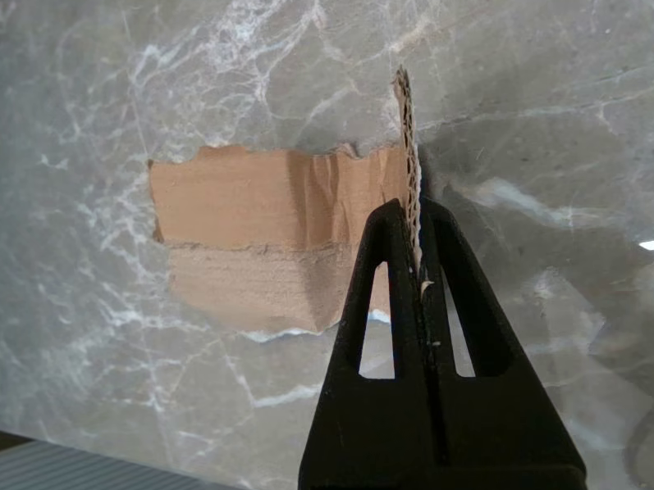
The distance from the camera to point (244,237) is 6.6 inches.
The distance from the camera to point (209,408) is 9.6 inches.
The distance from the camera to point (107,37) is 12.0 inches.
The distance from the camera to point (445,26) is 5.5 inches.
